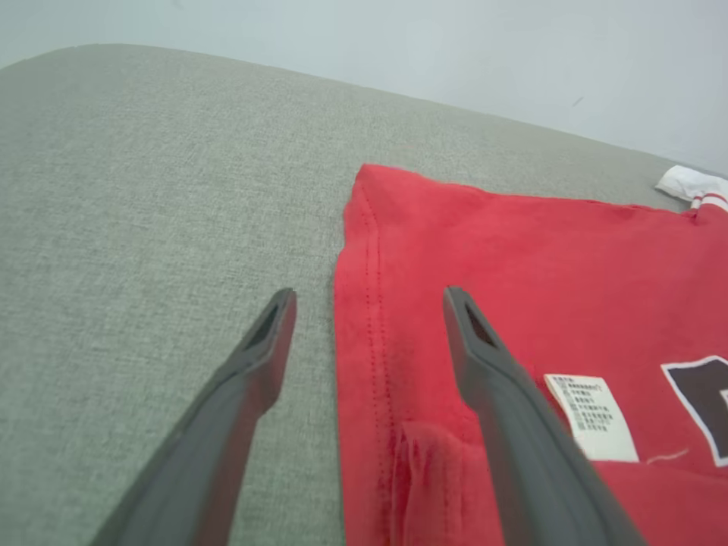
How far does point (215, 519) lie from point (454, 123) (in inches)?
12.06

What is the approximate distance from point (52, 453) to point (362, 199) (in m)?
0.15

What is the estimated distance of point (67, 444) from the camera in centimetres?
10.5

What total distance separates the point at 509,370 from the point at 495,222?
5.18 inches

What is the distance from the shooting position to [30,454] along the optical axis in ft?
0.33

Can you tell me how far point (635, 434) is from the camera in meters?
0.13

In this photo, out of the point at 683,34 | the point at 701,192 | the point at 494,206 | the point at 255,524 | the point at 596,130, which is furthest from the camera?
the point at 596,130

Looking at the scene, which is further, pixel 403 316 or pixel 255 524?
pixel 403 316

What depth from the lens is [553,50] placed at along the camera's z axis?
458 mm

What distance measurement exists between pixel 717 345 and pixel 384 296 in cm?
16.0

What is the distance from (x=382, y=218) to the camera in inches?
6.80

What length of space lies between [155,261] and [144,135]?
10.1 cm

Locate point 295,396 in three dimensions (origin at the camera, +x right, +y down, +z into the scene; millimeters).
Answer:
(-23, 41, 125)

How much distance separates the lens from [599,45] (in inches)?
17.76

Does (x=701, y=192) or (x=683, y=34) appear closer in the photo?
(x=701, y=192)

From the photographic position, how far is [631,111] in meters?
0.51

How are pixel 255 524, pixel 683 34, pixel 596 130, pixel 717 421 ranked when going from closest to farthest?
1. pixel 255 524
2. pixel 717 421
3. pixel 683 34
4. pixel 596 130

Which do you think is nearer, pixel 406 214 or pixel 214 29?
pixel 406 214

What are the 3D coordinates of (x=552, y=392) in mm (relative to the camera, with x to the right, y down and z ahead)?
(67, 43, 132)

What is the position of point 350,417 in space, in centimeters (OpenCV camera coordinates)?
(-0.5, 4.7, 12.0)

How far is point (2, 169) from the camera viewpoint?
6.65 inches

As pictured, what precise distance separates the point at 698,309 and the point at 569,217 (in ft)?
0.25

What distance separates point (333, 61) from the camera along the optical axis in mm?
472
